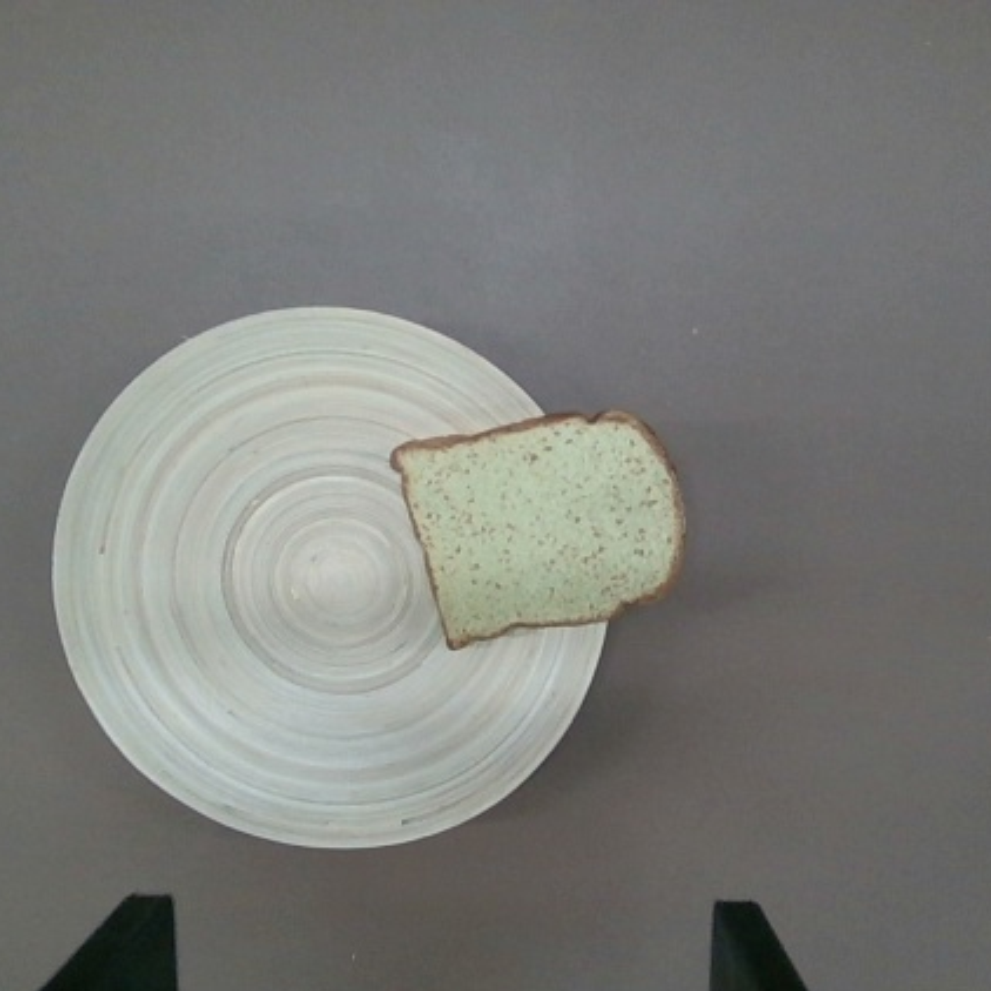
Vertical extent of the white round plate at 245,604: 33mm
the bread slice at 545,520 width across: 139mm
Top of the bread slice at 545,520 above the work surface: 70mm
